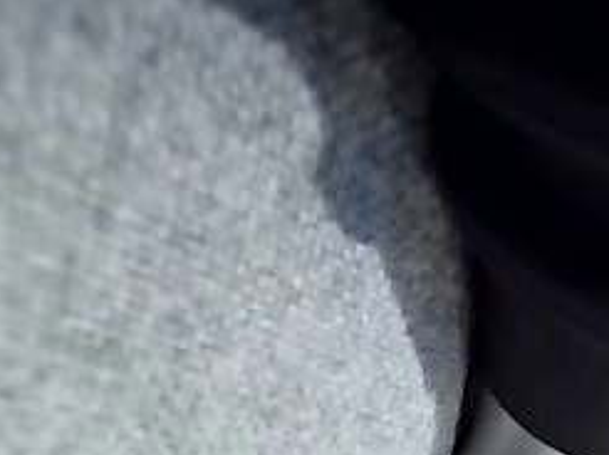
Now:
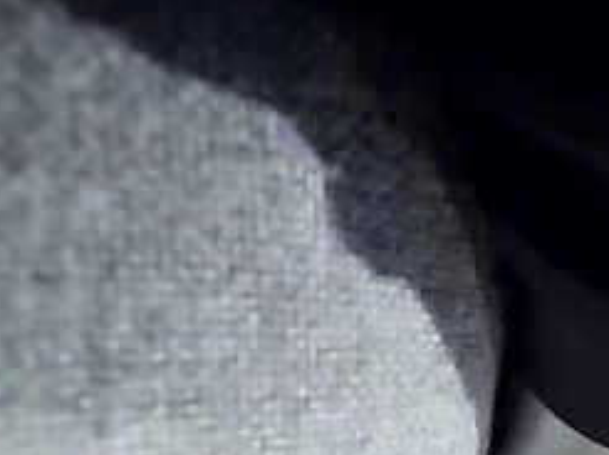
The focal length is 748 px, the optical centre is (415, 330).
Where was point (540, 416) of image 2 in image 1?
moved
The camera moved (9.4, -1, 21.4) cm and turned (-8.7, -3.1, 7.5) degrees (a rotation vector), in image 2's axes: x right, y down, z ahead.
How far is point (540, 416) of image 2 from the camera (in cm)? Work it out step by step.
Same point in image 1: it moved, so can't triangulate
Depth by eye ≈ 7.4 cm
